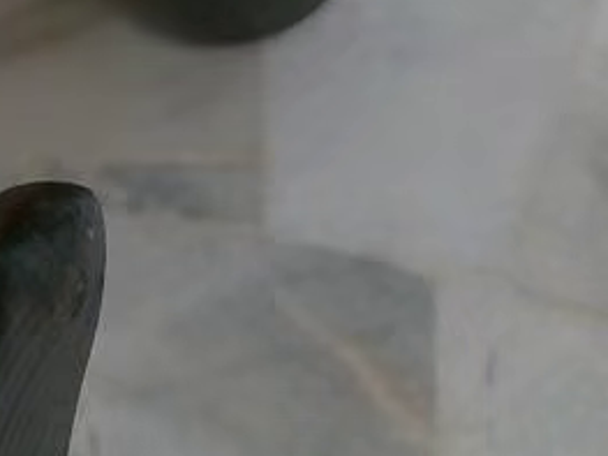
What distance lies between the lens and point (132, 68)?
29.93 inches

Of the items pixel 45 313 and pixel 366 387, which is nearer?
pixel 45 313

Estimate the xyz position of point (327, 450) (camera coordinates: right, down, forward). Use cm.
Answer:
(1.5, 15.2, 66.9)

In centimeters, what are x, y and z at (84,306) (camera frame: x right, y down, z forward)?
(-2.3, 0.8, 9.7)

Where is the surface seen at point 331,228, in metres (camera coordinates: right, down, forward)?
(0.019, -0.002, 0.696)

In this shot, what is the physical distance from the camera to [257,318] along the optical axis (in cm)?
69.2

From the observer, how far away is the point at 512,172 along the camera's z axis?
0.689 meters

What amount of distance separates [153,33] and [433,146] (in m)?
0.249

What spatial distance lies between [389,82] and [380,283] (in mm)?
153

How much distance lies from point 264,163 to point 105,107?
5.83 inches

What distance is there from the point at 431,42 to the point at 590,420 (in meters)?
0.293

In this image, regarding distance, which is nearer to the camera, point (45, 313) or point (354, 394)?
point (45, 313)

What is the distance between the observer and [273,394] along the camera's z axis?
2.232 ft

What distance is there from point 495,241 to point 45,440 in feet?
2.023

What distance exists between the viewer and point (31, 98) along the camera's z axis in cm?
77.8

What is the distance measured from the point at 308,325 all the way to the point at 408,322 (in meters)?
0.071

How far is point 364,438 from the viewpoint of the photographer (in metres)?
0.667

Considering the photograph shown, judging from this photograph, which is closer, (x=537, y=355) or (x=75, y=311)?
(x=75, y=311)

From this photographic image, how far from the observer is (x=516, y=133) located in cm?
69.3

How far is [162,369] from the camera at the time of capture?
2.279 feet

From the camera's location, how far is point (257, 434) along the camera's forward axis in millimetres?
677
